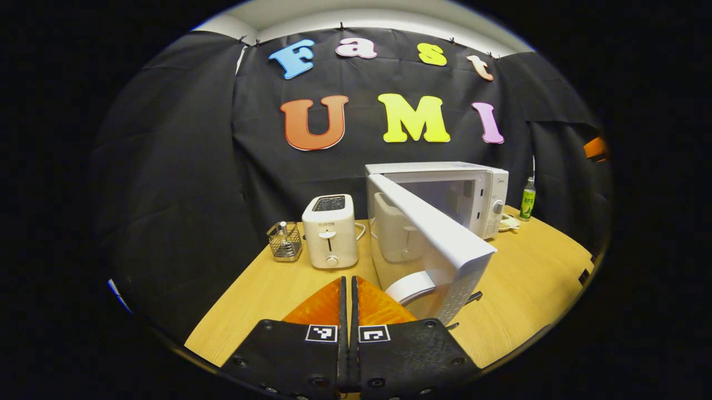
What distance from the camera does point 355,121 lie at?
0.678 metres

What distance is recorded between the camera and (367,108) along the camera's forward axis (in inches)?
26.38

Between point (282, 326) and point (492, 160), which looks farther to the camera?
point (492, 160)

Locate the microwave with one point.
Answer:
(478,189)

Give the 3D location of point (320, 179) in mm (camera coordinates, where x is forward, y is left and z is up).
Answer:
(711, 141, 105)

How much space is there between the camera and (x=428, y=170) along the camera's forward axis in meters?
0.367

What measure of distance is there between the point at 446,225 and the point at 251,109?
0.898 meters

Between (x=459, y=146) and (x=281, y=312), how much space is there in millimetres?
952

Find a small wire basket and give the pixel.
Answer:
[285,241]

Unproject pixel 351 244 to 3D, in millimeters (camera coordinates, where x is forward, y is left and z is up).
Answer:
(385, 6, -106)

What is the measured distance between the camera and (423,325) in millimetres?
62

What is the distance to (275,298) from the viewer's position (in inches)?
11.64

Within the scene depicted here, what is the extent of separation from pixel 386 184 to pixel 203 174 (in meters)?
0.698

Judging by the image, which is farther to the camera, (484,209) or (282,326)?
(484,209)

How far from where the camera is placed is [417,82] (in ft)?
2.118

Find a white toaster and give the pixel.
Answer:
[330, 230]

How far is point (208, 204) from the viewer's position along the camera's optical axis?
53.9 centimetres

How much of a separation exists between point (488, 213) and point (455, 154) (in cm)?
45.7

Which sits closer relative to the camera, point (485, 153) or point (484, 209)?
point (484, 209)

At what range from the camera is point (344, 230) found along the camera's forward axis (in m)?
0.369
